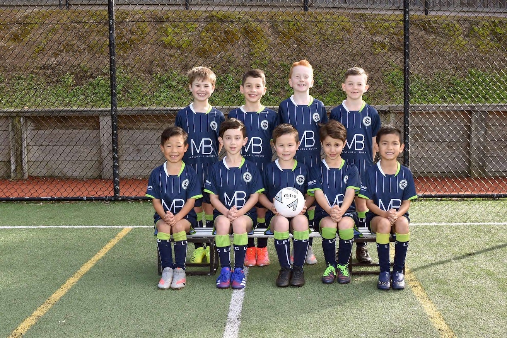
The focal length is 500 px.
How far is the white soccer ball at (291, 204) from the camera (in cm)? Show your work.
Opposite edges: (273, 202), (304, 202)
Physical span ≈ 23.9 cm
Span in pixels = 304 − 273 = 31 px
Depth = focal length × physical span / span in pixels = 500 × 23.9 / 31 = 385.5 cm
